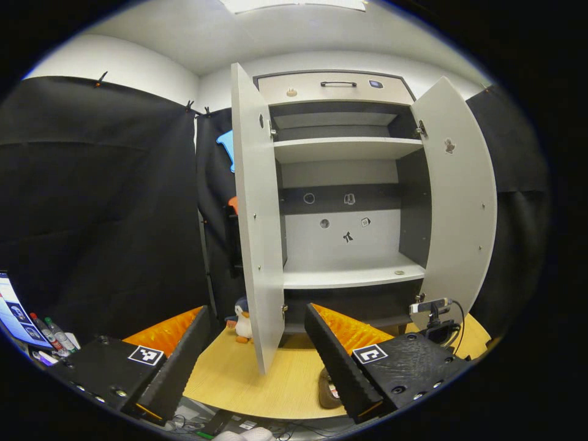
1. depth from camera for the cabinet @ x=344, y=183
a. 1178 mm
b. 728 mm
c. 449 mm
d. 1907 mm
b
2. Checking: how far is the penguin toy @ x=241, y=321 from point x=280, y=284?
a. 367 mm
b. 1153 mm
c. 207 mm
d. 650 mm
a
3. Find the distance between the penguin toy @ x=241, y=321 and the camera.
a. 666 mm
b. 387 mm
a
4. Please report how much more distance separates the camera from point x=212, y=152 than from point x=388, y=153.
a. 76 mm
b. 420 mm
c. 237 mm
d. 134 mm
b
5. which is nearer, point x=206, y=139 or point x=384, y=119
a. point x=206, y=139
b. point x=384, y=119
b
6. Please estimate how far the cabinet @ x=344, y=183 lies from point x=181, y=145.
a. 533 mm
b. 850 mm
b
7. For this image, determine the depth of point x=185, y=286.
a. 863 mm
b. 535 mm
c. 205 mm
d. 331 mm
a
